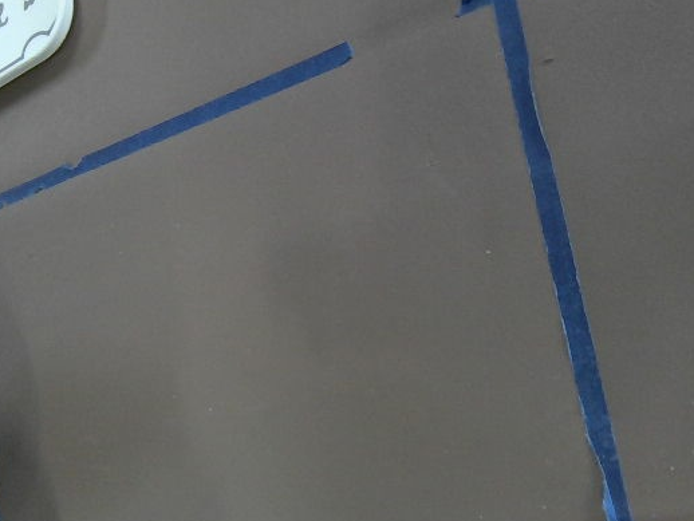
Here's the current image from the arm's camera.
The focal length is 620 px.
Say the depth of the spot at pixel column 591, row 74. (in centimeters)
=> approx. 25.7 cm
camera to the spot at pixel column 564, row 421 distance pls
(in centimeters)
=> approx. 26.1 cm
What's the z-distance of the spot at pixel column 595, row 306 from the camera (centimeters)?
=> approx. 25.6 cm
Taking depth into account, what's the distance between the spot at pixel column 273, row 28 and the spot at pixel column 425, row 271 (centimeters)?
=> approx. 14.8 cm
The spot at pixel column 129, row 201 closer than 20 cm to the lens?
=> no
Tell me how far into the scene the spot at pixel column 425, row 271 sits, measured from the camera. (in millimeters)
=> approx. 287 mm
